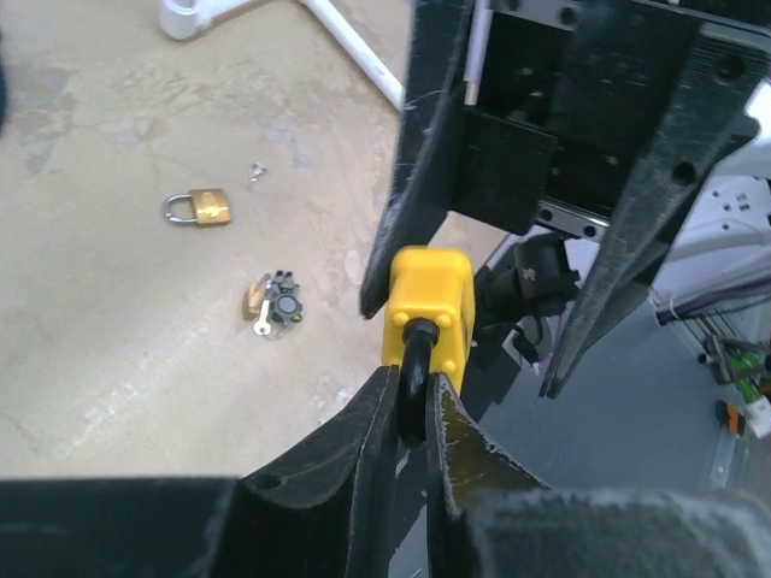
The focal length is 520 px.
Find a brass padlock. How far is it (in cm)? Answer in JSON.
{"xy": [210, 207], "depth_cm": 50.9}
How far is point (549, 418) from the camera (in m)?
0.675
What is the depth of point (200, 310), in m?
0.486
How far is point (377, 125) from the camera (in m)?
0.679
